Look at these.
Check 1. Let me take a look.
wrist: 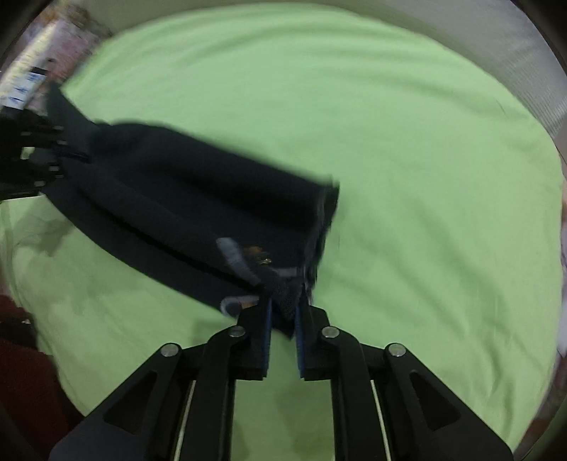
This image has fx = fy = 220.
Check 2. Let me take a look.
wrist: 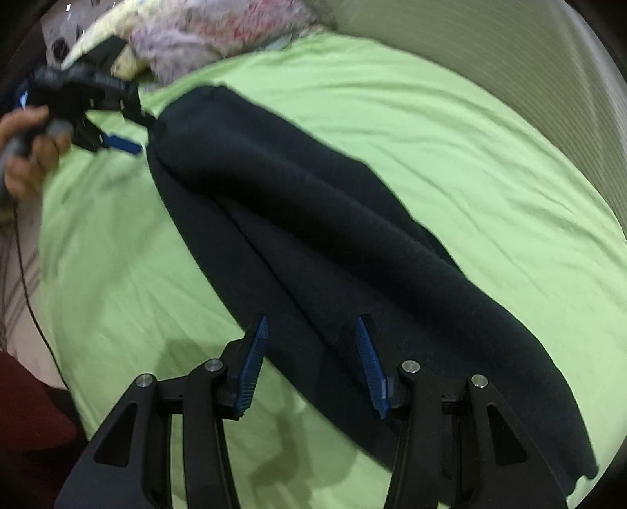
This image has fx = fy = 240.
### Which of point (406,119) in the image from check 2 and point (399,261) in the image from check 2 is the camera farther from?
point (406,119) in the image from check 2

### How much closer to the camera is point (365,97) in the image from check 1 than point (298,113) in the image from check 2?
50 mm

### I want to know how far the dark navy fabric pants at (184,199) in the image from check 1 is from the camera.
around 141 mm

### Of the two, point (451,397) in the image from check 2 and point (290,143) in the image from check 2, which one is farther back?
point (290,143) in the image from check 2

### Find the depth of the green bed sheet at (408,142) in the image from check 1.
around 146 mm

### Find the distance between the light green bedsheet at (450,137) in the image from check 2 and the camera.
around 207 mm

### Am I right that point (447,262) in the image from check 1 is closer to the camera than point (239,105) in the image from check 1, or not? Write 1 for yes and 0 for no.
1

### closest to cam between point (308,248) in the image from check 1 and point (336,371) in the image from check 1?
point (336,371) in the image from check 1

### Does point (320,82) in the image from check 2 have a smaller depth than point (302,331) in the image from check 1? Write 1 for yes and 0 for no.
0

